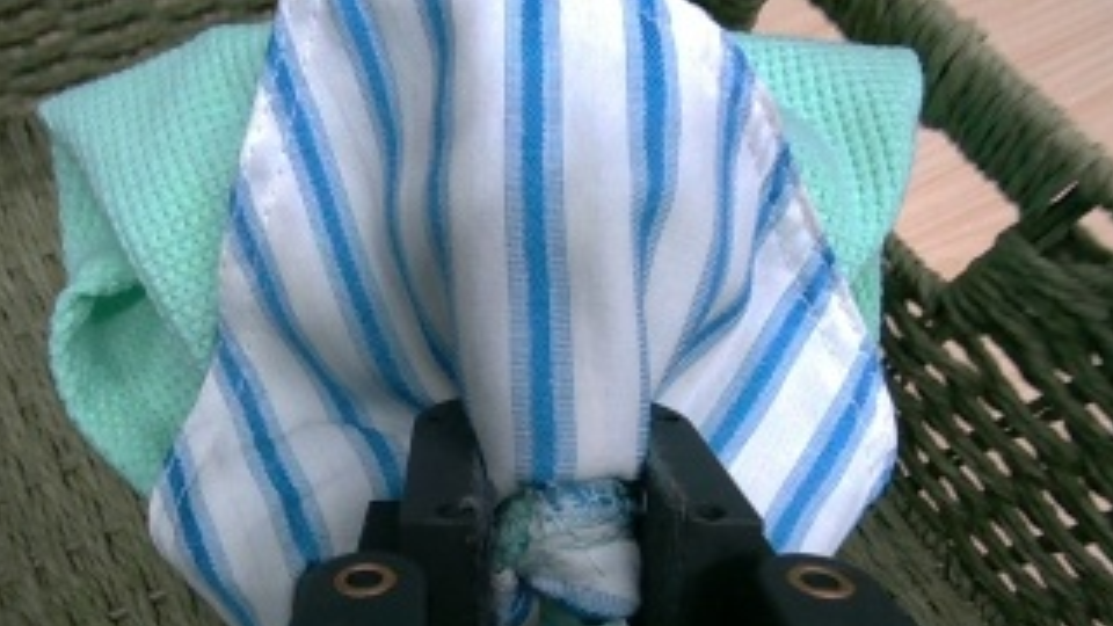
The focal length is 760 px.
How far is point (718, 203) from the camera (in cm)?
9.5
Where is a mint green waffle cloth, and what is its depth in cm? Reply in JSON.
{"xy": [144, 126], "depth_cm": 12.3}
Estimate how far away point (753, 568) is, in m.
0.075
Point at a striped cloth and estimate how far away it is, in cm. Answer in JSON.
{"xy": [523, 241], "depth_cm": 8.6}
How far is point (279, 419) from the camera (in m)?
0.111
